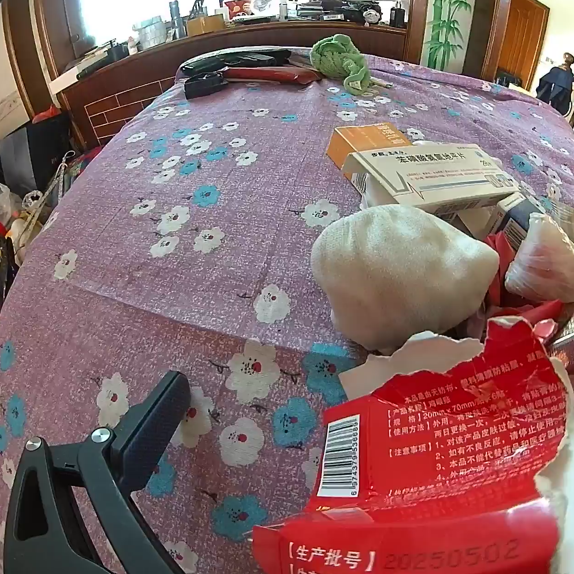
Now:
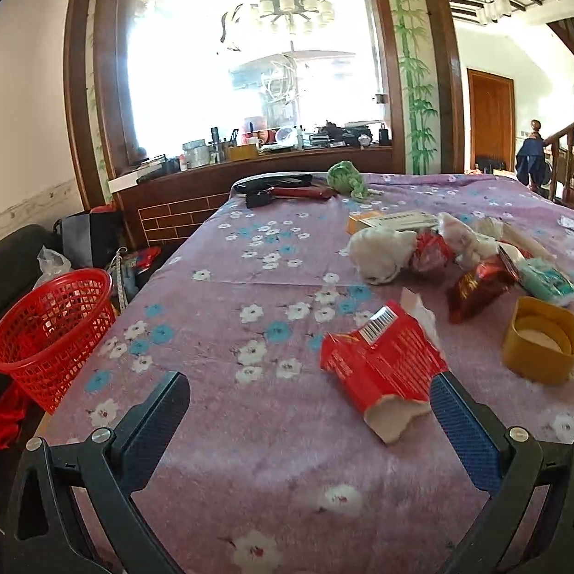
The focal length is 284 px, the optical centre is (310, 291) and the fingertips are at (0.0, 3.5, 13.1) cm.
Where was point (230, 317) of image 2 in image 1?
[83, 397]
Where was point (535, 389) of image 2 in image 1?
out of view
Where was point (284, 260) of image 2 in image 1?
[191, 231]
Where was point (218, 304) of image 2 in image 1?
[72, 353]
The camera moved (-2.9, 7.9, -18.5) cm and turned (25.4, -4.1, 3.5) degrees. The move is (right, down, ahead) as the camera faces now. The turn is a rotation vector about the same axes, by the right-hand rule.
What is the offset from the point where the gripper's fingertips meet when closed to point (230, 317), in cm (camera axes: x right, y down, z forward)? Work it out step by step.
In image 1: (83, 397)
Lens distortion: too large to triangulate
Estimated depth ≈ 25.9 cm
Right of the camera ≈ -7.6 cm
Down from the camera ≈ 2.4 cm
Offset = (right, down, depth) − fingertips = (-7.6, 2.4, 25.9) − (0.0, 3.5, 13.1) = (-7.6, -1.1, 12.8) cm
Would closing now pinch that exact spot? no
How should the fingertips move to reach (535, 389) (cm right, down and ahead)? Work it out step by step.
In image 1: out of view, so can't triangulate
Estimated depth ≈ 14.4 cm
Right of the camera ≈ 15.9 cm
Down from the camera ≈ 6.9 cm
Offset = (right, down, depth) − fingertips = (15.9, 6.9, 14.4) − (0.0, 3.5, 13.1) = (15.9, 3.4, 1.3) cm
Would closing now pinch that exact spot? no
